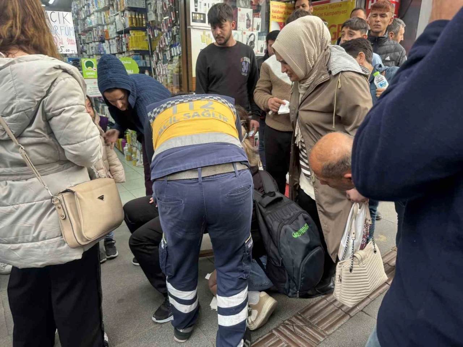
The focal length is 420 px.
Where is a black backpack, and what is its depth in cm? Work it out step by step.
Pixel: (287, 242)
Edge pixels: (264, 171), (305, 294)
Span in the image = √((305 − 264)² + (294 − 171)²) = 130 px
True span ≈ 47.3 cm
Depth = focal length × true span ÷ span in the image = 420 × 47.3 ÷ 130 = 152.8 cm
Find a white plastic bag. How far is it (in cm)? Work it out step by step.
Pixel: (353, 230)
Edge pixels: (342, 260), (363, 203)
Span in the image = √((363 − 342)² + (260 − 203)²) = 61 px
True span ≈ 21.5 cm
Depth = focal length × true span ÷ span in the image = 420 × 21.5 ÷ 61 = 148.0 cm
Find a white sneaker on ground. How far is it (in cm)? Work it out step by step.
Pixel: (261, 311)
Edge pixels: (250, 329), (270, 296)
Span in the image = √((270 − 250)² + (329 − 296)²) = 39 px
True span ≈ 15.1 cm
Depth = focal length × true span ÷ span in the image = 420 × 15.1 ÷ 39 = 162.6 cm
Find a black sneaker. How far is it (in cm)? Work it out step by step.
Pixel: (185, 331)
Edge pixels: (176, 341), (200, 306)
Span in the image = √((200 − 176)² + (341 − 306)²) = 42 px
True span ≈ 15.9 cm
Depth = focal length × true span ÷ span in the image = 420 × 15.9 ÷ 42 = 159.0 cm
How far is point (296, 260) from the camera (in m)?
1.507
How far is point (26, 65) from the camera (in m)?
1.120
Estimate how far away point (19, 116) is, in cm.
113.3
